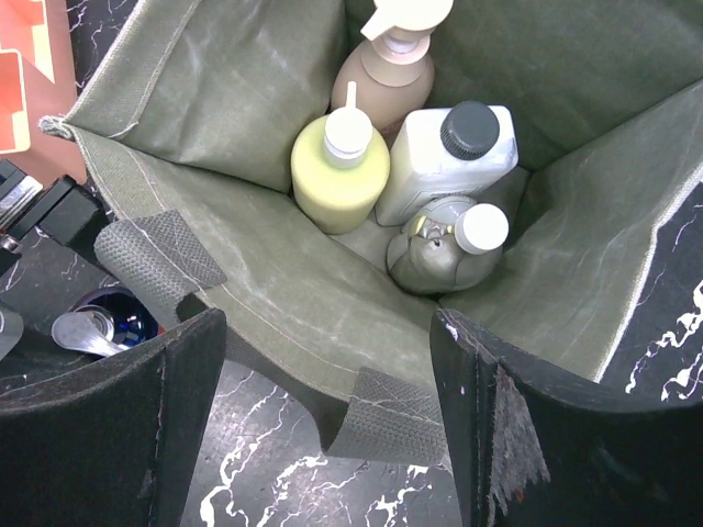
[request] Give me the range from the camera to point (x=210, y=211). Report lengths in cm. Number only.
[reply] 23
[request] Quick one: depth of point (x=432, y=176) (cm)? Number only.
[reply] 29
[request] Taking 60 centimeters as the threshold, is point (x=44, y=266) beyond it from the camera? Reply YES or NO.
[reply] NO.
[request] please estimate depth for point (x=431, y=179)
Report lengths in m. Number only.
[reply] 0.30
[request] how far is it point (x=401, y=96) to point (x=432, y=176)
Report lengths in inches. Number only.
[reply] 3
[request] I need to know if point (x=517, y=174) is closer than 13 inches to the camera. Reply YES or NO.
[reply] NO.
